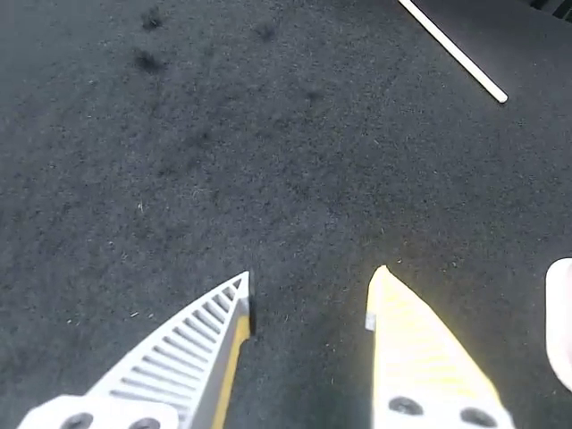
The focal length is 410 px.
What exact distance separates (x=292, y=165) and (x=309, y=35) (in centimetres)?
12.3

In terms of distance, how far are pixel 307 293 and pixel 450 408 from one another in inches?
4.94

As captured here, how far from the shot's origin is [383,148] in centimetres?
25.3

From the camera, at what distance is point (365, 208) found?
0.748 feet

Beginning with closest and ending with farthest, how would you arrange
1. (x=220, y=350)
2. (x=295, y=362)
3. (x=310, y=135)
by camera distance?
1. (x=220, y=350)
2. (x=295, y=362)
3. (x=310, y=135)

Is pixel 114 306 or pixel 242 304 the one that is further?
pixel 114 306

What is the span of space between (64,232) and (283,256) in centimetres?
10.8

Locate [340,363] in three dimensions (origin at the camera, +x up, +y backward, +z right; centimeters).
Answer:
(-6.9, -18.3, 2.9)

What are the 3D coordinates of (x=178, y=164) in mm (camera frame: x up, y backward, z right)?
(26, -229, -55)

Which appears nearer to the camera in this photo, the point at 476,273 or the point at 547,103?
the point at 476,273

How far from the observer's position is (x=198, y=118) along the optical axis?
0.248 meters

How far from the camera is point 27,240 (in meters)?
0.196

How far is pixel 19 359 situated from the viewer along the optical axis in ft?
0.555

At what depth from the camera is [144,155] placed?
0.229 meters

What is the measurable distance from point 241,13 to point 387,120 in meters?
0.138

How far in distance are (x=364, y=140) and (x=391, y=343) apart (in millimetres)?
177

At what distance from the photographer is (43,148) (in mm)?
224

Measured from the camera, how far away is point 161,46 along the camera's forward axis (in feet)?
0.912

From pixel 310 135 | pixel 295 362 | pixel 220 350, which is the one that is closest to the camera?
pixel 220 350

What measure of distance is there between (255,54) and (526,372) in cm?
24.6

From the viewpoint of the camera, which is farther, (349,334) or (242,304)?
(349,334)

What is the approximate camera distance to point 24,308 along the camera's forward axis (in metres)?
0.180

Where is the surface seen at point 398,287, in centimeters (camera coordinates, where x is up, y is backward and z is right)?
(-2.3, -12.3, 3.7)
